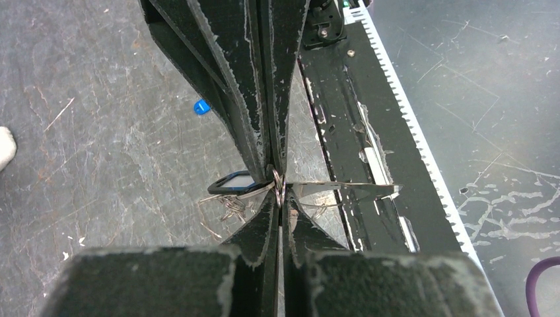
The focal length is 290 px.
the surface at 512,106 camera distance = 371 mm
the surface at 39,14 z-depth = 558 mm
the surface at 252,220 distance from lens = 101 mm
the surface at 189,199 camera distance = 371 mm
